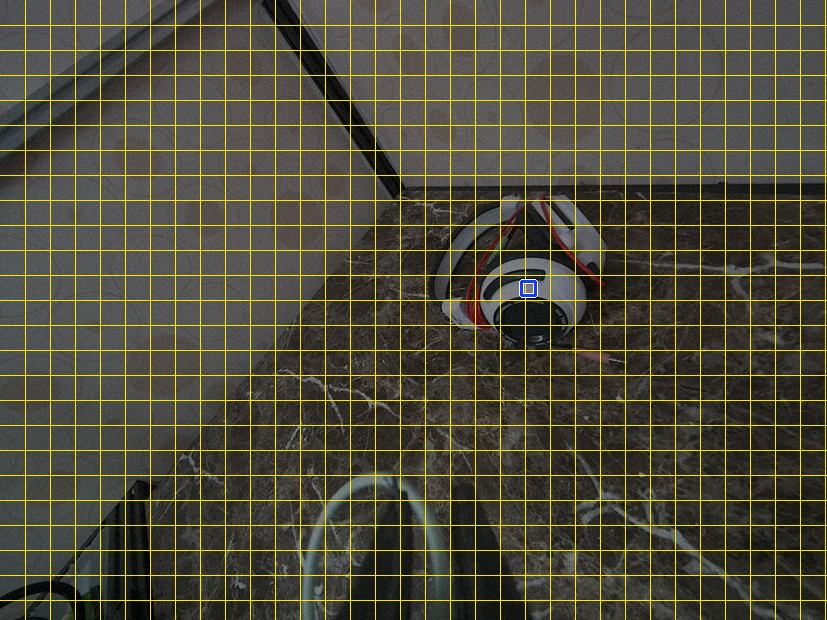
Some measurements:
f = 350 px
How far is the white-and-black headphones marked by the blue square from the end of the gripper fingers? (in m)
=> 0.230
